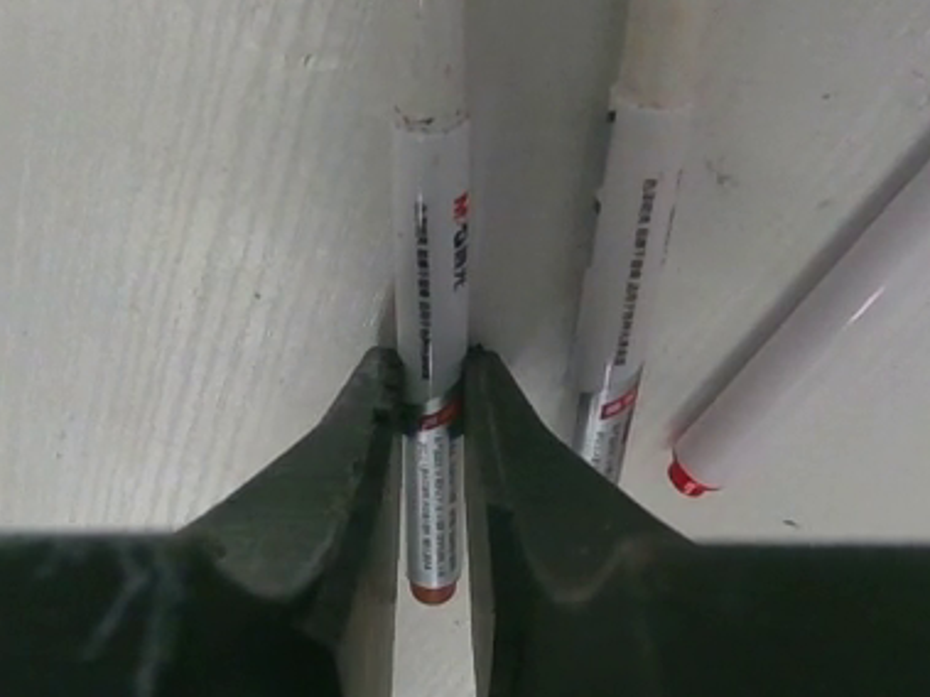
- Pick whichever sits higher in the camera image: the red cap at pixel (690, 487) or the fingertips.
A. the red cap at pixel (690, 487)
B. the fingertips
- B. the fingertips
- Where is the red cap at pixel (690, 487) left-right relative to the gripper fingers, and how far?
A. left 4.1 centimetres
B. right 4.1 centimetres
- B. right 4.1 centimetres
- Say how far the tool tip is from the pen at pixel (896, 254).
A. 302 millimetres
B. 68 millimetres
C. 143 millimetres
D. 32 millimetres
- B. 68 millimetres
